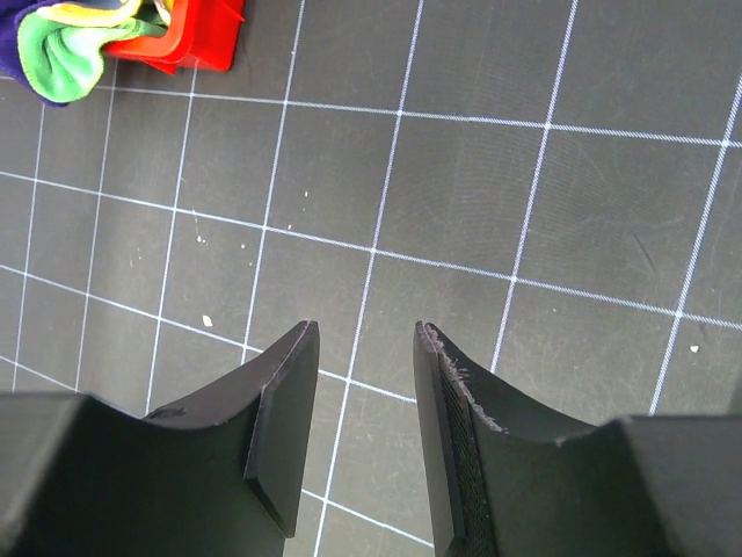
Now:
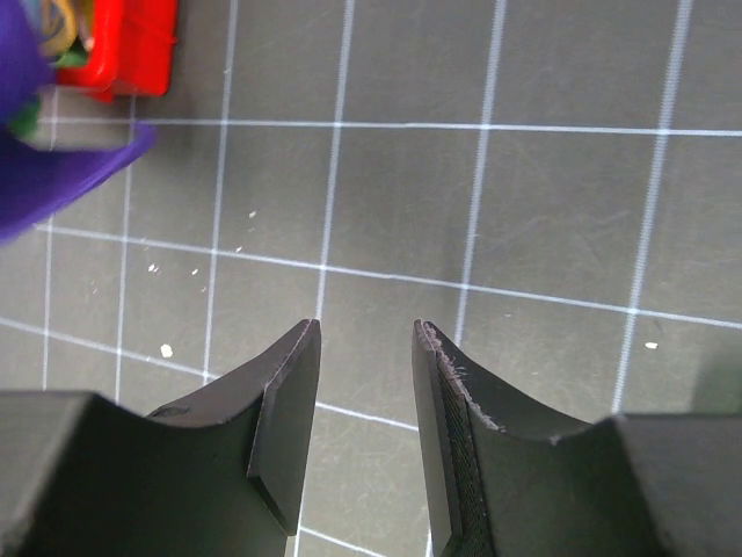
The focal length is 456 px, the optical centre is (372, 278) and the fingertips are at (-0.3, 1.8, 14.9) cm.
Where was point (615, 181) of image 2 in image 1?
[673, 188]
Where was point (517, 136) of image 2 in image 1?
[579, 137]
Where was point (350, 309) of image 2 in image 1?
[397, 292]
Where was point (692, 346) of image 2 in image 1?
[734, 352]
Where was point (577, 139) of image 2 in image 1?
[638, 145]
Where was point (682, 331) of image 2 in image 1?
[726, 337]
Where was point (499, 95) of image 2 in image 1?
[564, 96]
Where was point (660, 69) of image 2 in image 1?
[728, 82]
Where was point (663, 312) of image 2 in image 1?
[709, 318]
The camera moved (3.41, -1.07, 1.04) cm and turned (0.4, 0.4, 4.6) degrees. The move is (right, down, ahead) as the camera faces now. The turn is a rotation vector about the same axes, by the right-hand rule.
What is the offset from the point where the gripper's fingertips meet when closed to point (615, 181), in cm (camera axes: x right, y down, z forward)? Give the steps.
Match in image 1: (673, 188)
Lens distortion: small
Without the rotation = (673, 188) rotated by (-0.4, -0.4, -4.6) degrees = (660, 168)
Disparity in x = 660 - 615 = 45 px
Pixels from centre = 660 - 372 = 288 px
Depth = (focal length * move right - pixels from centre * move ahead) / disparity = (456 * 3.41 - 288 * 1.04) / 45 = (1554.96 - 299.52) / 45 = 1255.44 / 45 = 27.9 cm
Right of the camera = (x - centre x) * depth / focal length = (615 - 372) * 27.9 / 456 = 14.9 cm
Down from the camera = (y - centre y) * depth / focal length = (181 - 278) * 27.9 / 456 = -5.9 cm
Offset = (right, down, depth) - fingertips = (14.9, -5.9, 27.9) - (-0.3, 1.8, 14.9) = (15.2, -7.7, 13.0) cm
Would closing now pinch that exact spot? no
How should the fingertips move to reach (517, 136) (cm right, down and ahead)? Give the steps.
Match in image 1: (579, 137)
Lens distortion: small
Without the rotation = (579, 137) rotated by (-0.4, -0.4, -4.6) degrees = (563, 125)
Disparity in x = 563 - 517 = 46 px
Pixels from centre = 563 - 372 = 191 px
Depth = (focal length * move right - pixels from centre * move ahead) / disparity = (456 * 3.41 - 191 * 1.04) / 46 = (1554.96 - 198.64) / 46 = 1356.32 / 46 = 29.5 cm
Right of the camera = (x - centre x) * depth / focal length = (517 - 372) * 29.5 / 456 = 9.4 cm
Down from the camera = (y - centre y) * depth / focal length = (136 - 278) * 29.5 / 456 = -9.2 cm
Offset = (right, down, depth) - fingertips = (9.4, -9.2, 29.5) - (-0.3, 1.8, 14.9) = (9.7, -11.0, 14.6) cm
Would closing now pinch that exact spot? no
